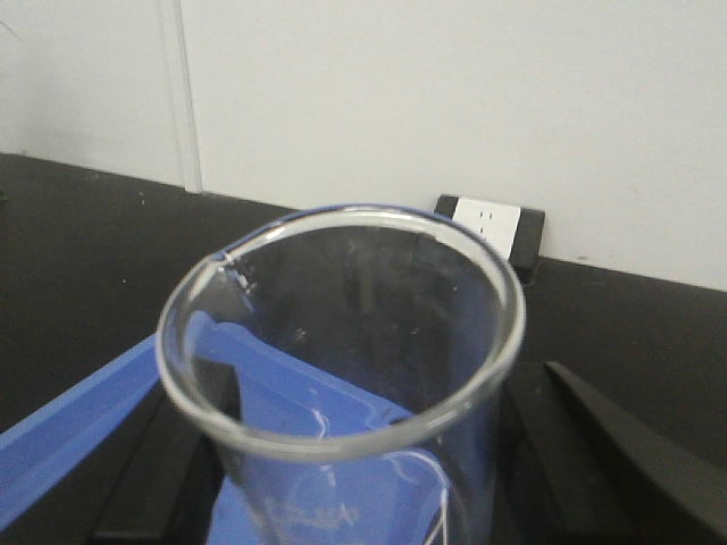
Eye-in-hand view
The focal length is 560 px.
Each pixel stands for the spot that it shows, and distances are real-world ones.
How far is it from the spot at (491, 144) over to the spot at (635, 368)?
Answer: 342 mm
How far is it from the spot at (348, 26) over to the spot at (63, 259)?
Answer: 496 mm
How far is it from the spot at (425, 443) over to the spot at (360, 90)?
Answer: 768 mm
I'd like the distance from the camera to the spot at (425, 443).
Answer: 83 mm
Compute the depth of the spot at (348, 26) in camera coordinates.
Answer: 774 mm
The spot at (360, 90) — depth?
Answer: 804 mm
